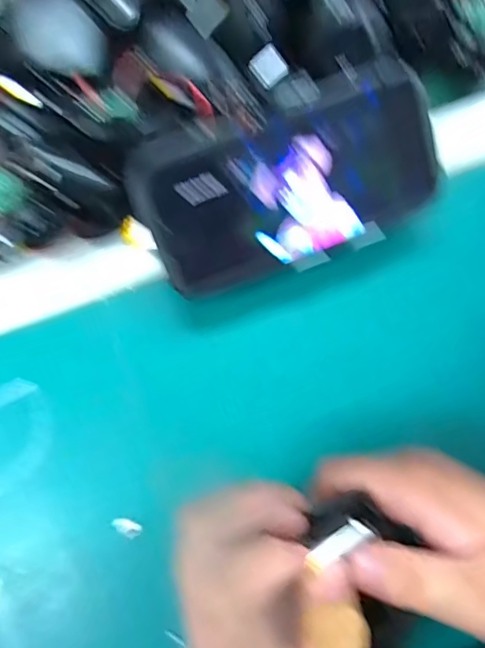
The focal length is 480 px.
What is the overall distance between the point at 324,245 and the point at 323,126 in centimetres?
6.6

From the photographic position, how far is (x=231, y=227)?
27.6cm

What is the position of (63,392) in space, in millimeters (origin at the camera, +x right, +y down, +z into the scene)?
(-108, 41, 289)

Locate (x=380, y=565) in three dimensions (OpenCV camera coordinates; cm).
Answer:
(5.1, 8.8, 17.6)

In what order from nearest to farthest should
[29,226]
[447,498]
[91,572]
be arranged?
[447,498] < [91,572] < [29,226]

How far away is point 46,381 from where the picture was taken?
28.9 cm

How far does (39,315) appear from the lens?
304 millimetres

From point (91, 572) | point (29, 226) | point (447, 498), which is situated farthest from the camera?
point (29, 226)

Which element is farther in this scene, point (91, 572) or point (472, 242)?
point (472, 242)

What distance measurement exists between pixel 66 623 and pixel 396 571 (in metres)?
0.187

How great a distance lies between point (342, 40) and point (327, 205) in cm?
10.8

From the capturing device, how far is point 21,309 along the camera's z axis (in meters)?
0.304

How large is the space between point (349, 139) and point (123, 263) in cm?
15.6

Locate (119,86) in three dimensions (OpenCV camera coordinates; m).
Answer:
(-0.074, -0.142, 0.288)

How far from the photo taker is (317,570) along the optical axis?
0.169 metres

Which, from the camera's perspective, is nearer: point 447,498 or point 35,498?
point 447,498

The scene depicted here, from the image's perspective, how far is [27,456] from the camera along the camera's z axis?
27.9 cm

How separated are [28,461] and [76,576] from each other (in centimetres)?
6.9

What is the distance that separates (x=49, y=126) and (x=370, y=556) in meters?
0.285

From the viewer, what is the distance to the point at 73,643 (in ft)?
0.845

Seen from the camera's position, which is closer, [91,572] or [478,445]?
[91,572]

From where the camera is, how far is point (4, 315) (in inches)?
11.97

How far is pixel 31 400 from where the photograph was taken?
0.287 m
